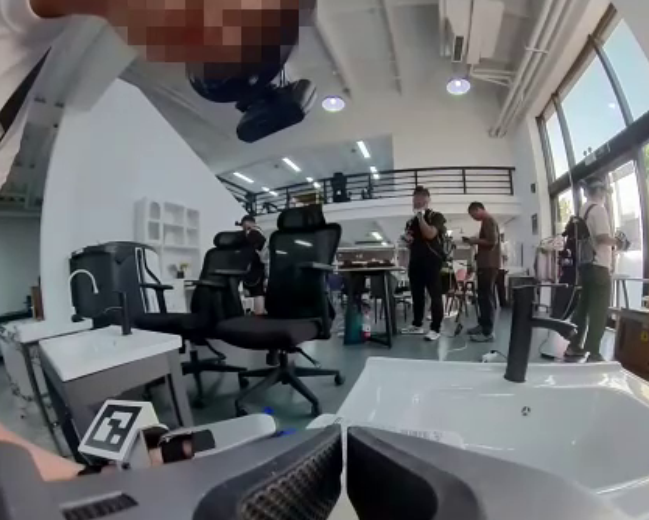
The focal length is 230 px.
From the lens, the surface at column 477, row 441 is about 25 centimeters away.
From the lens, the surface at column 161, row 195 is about 333 centimeters away.
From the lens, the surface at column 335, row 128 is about 696 centimeters away.
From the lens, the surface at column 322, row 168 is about 827 centimeters away.
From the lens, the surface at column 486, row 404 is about 30 centimeters away.
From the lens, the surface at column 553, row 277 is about 351 centimeters away.
